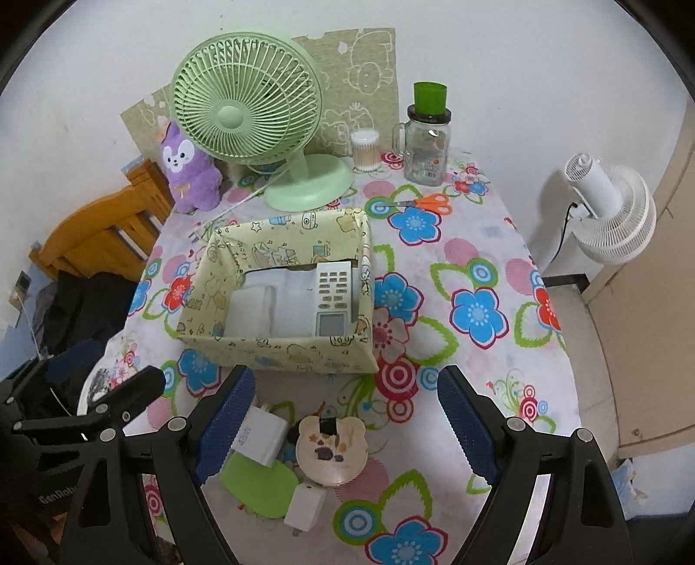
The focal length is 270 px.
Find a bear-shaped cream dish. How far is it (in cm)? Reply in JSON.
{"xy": [331, 446], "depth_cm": 24.1}
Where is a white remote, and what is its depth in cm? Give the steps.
Pixel: (334, 277)
Edge pixels: (315, 298), (351, 298)
Size in pixels = 351 - 315 = 36 px
True size: about 4.3 cm
Depth = focal length * true size / size in pixels = 270 * 4.3 / 36 = 32.2 cm
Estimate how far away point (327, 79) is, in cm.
37.4
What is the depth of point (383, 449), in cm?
24.5
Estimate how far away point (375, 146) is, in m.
0.437
